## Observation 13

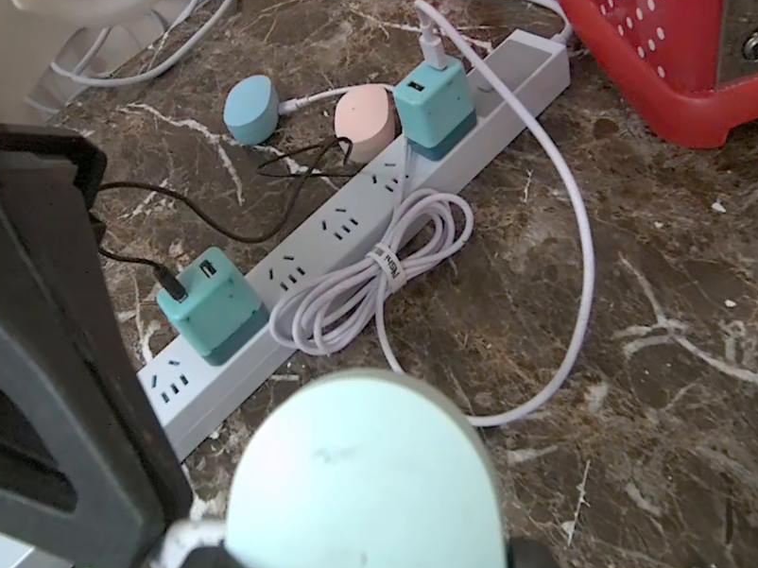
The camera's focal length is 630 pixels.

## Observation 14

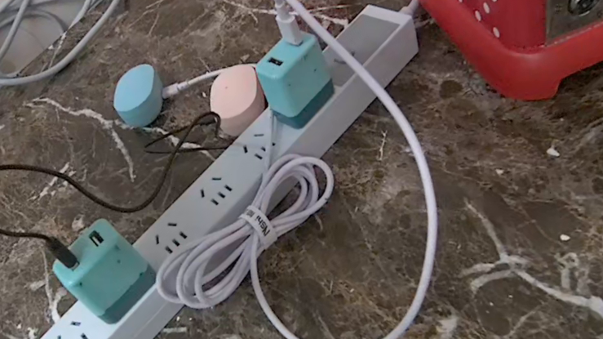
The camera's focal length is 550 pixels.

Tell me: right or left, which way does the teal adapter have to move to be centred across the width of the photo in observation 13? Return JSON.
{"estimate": "right"}
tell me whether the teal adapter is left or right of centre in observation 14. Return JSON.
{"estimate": "left"}
